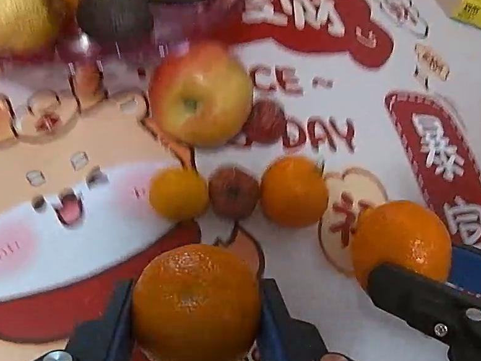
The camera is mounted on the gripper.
Query: Which one would be bigger if you held them side by side, the apple located at (200, 93) or the orange located at (197, 298)? Format: JSON
Result: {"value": "apple"}
Query: When the apple located at (200, 93) is moved to the orange located at (197, 298), is the motion up or down in the image? Format: JSON
Result: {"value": "down"}
Query: To get to the orange located at (197, 298), which way along the depth axis does the apple located at (200, 93) move, closer to the camera or farther from it? Format: JSON
Result: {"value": "closer"}
